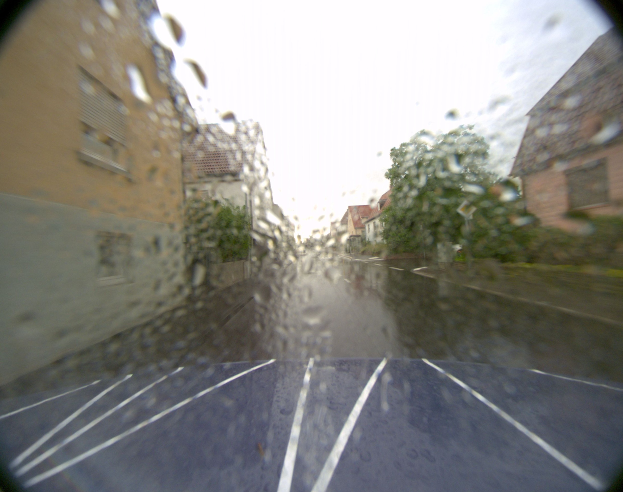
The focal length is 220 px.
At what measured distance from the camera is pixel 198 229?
21.7ft

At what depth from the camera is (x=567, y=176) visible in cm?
747

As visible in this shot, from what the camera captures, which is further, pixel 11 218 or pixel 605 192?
pixel 605 192

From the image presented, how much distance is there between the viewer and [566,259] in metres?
7.68

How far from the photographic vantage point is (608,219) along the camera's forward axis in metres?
6.54

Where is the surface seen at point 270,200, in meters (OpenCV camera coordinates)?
(-3.63, -4.11, 18.83)

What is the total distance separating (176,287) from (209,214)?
10.1 feet

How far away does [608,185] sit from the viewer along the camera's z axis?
21.2 ft

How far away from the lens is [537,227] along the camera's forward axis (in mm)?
7685

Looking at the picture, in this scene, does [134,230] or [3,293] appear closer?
[3,293]

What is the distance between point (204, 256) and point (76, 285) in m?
3.89

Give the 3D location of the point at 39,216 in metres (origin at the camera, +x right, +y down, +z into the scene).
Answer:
(-3.44, -0.40, 2.75)

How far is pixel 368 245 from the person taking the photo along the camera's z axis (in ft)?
94.1

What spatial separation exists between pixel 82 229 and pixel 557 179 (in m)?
13.2

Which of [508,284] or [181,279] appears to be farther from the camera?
[508,284]

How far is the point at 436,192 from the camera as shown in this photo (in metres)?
19.2

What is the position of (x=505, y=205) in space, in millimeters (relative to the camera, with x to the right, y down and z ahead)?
(17697, -3914, 20079)

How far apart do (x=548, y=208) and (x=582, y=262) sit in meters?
2.19

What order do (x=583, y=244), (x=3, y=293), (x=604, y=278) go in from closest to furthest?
(x=3, y=293) < (x=604, y=278) < (x=583, y=244)

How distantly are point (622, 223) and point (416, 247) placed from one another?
13.7 meters

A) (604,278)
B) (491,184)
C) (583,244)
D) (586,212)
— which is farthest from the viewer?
(491,184)

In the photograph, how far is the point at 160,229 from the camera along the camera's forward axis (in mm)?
4977

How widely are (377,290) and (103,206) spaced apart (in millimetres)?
7575
